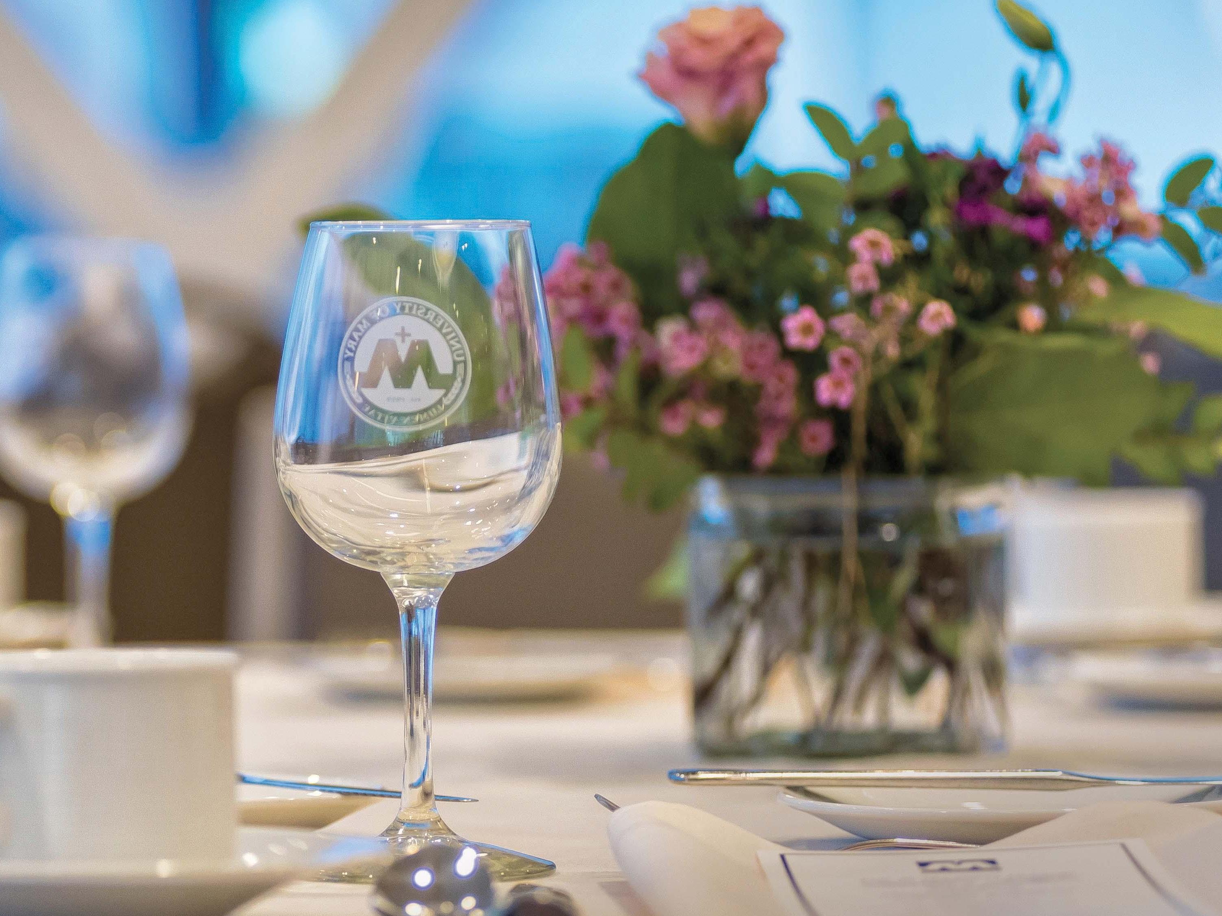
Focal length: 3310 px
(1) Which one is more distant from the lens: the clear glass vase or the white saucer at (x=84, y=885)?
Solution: the clear glass vase
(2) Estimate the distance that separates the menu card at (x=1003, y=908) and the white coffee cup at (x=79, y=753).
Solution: 250 mm
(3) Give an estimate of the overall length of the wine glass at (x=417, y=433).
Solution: 191 mm
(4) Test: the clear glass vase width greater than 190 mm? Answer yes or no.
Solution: no
